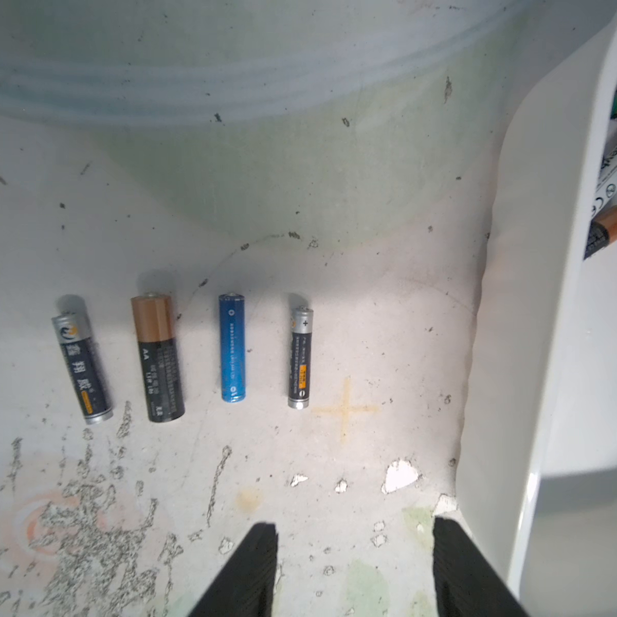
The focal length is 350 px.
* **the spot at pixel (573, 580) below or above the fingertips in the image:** below
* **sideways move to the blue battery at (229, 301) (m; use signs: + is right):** -0.052
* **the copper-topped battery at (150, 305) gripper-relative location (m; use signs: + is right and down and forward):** [-0.079, -0.033, +0.060]
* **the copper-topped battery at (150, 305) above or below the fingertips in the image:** above
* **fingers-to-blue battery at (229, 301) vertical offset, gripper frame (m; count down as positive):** -0.032
